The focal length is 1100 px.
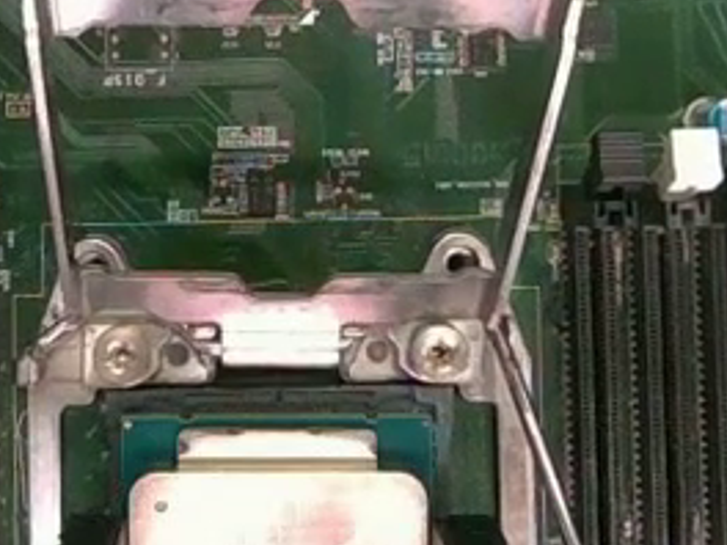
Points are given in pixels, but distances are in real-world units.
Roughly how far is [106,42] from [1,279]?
0.040 metres

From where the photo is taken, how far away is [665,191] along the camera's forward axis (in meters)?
0.159

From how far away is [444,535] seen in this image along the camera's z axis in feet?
0.521

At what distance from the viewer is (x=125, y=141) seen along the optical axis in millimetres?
164

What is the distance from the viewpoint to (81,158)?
0.163m

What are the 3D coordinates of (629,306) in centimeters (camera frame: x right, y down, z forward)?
(3.9, 0.5, 17.2)

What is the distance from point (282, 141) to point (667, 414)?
7.0 cm

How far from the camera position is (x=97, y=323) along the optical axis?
0.528 feet

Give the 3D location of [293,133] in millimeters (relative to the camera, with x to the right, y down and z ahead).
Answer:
(-11, -21, 167)

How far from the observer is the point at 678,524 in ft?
0.572

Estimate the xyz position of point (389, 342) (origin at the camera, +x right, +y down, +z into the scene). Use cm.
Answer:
(0.3, 1.0, 16.5)

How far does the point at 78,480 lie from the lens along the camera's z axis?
0.164 meters

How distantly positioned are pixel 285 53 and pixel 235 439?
58mm

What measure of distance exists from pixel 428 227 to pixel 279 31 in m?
0.037

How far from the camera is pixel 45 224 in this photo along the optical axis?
16.4 cm

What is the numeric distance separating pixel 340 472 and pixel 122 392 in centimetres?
3.4

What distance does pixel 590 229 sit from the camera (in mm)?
170
